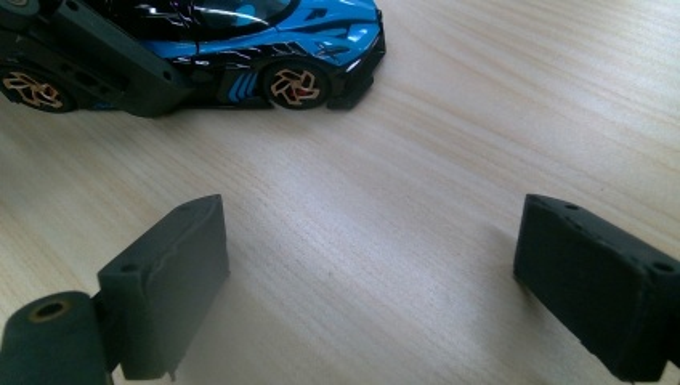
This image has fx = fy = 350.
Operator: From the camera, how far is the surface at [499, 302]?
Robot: 0.096 metres.
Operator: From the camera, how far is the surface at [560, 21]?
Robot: 0.150 metres.
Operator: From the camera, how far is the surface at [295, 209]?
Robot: 0.110 metres.
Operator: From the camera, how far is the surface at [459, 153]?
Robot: 0.119 metres.
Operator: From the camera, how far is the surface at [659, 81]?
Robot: 0.133 metres.
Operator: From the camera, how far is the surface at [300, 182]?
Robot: 0.114 metres.
